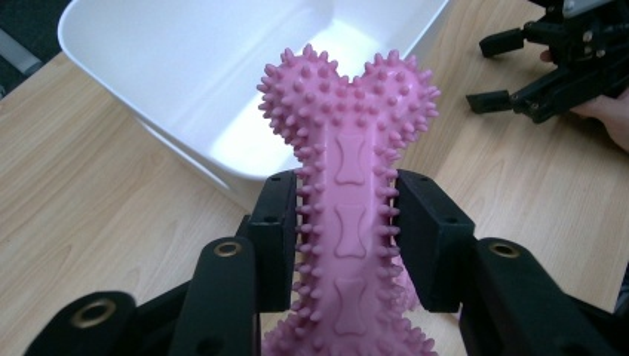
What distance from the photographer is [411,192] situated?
0.278ft

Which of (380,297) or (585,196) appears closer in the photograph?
(380,297)

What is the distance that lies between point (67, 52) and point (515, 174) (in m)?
0.369

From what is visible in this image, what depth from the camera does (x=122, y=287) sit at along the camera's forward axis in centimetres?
27.1

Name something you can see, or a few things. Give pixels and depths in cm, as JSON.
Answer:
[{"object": "pink bone toy", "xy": [349, 200], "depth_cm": 8.1}]

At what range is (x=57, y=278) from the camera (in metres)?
0.272

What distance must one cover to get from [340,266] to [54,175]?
34.3 centimetres

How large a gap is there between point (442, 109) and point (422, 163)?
0.071 m

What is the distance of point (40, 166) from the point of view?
12.12 inches

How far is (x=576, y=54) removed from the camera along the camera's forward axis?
0.270 meters

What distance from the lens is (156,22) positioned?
0.245 m

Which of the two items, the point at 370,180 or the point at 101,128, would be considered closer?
the point at 370,180

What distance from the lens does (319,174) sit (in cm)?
8.2

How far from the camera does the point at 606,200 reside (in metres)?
0.309

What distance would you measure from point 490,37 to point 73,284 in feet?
1.543

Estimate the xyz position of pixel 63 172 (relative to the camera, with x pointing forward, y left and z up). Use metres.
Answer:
(0.306, 0.242, 0.005)

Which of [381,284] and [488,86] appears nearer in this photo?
[381,284]

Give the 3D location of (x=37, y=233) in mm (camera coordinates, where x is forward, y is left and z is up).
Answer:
(285, 247, -49)
